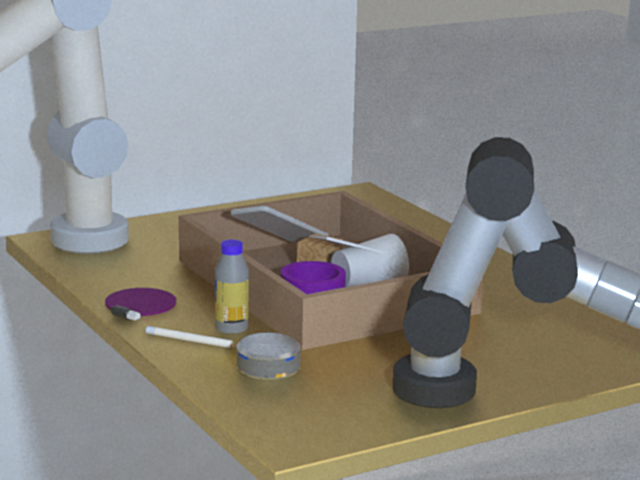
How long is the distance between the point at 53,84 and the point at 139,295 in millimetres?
490

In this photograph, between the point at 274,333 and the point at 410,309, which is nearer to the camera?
the point at 410,309

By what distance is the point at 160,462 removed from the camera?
9.613 ft

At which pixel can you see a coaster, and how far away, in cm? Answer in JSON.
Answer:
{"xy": [142, 300], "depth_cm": 227.5}

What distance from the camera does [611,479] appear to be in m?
3.26

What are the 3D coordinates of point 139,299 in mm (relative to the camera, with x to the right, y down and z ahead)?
(-265, 87, 2278)

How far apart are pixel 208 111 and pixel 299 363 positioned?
82.5 cm

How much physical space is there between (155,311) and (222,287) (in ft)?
0.44

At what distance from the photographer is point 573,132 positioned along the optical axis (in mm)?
5907

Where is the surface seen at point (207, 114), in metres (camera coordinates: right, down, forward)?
(-0.200, -0.223, 2.758)

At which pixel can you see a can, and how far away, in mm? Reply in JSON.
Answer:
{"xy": [268, 356], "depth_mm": 2017}

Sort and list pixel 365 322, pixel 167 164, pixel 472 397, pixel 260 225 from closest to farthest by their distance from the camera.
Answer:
pixel 472 397
pixel 365 322
pixel 260 225
pixel 167 164

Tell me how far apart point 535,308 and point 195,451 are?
92.3cm

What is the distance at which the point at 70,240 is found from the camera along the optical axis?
2.46 metres

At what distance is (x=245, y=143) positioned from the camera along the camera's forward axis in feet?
9.24

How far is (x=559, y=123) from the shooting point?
19.781 ft

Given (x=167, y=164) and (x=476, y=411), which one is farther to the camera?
(x=167, y=164)

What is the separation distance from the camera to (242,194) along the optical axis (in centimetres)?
284.4

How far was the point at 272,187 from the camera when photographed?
2.87 m
